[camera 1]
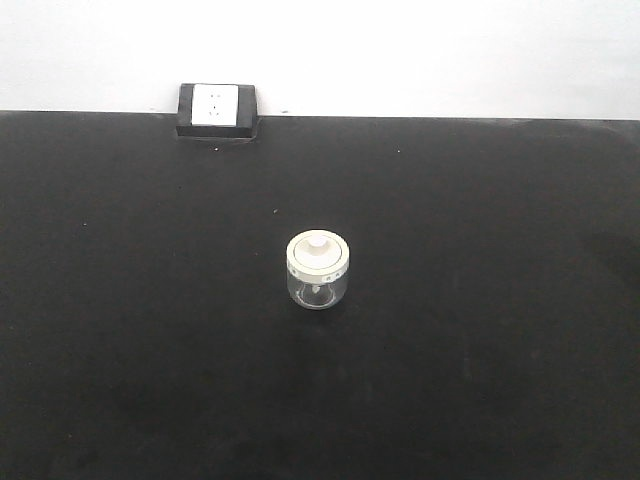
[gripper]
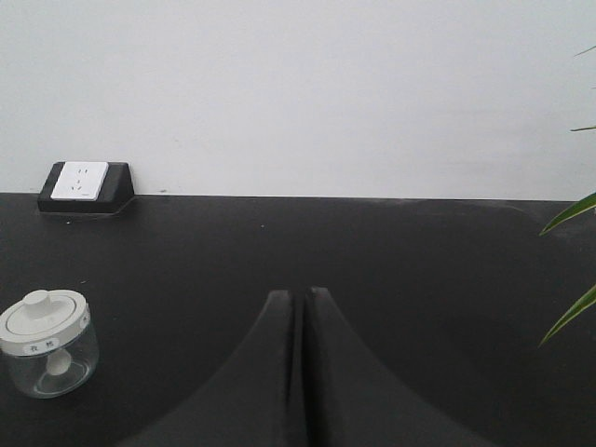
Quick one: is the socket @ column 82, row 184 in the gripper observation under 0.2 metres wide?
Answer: Yes
